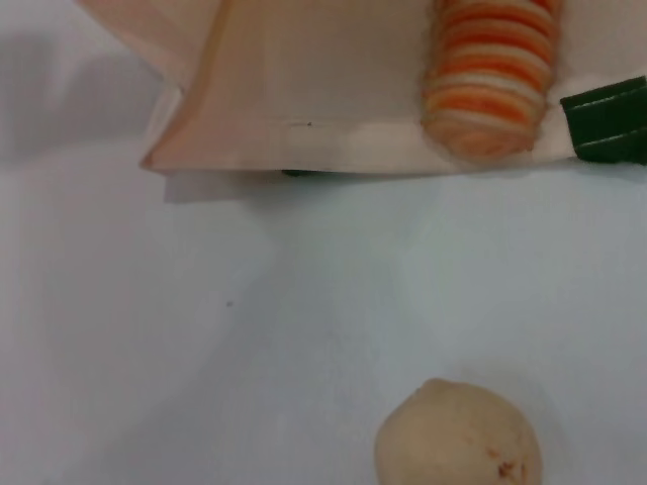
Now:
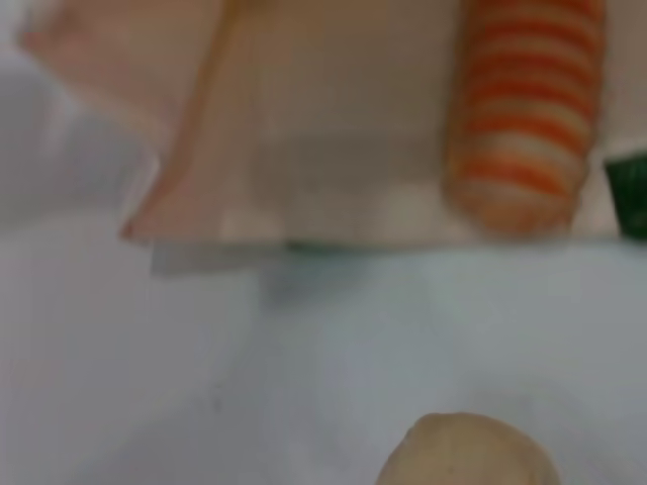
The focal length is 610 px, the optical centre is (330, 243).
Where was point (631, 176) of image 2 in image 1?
[584, 110]
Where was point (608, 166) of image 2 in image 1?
[564, 102]
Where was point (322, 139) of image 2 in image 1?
[317, 84]
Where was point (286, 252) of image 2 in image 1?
[285, 184]
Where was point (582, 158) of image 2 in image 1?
[543, 94]
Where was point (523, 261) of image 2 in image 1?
[490, 190]
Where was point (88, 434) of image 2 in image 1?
[111, 336]
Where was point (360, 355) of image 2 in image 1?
[349, 268]
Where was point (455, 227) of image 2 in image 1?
[433, 161]
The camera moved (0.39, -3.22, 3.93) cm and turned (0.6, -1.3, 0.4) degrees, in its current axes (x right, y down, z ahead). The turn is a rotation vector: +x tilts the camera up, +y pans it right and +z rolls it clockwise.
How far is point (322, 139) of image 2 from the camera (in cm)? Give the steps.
In image 1: (317, 84)
Lens distortion: small
With the camera's turn undone = (317, 84) rotated by (-0.6, 1.3, -0.4) degrees = (330, 91)
Parallax in y = 91 - 139 = -48 px
Pixels from centre = 91 - 243 = -152 px
Depth = (focal length · move down - pixels from centre · move ahead) / parallax = (610 · (-3.22) - (-152) · 3.93) / (-48) = (-1964.2 - (-597.36)) / (-48) = -1366.84 / (-48) = 28.5 cm
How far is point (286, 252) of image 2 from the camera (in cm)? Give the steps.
In image 1: (285, 184)
Lens distortion: small
With the camera's turn undone = (285, 184) rotated by (-0.6, 1.3, -0.4) degrees = (299, 191)
Parallax in y = 191 - 252 = -61 px
Pixels from centre = 191 - 243 = -52 px
Depth = (focal length · move down - pixels from centre · move ahead) / parallax = (610 · (-3.22) - (-52) · 3.93) / (-61) = (-1964.2 - (-204.36)) / (-61) = -1759.84 / (-61) = 28.8 cm
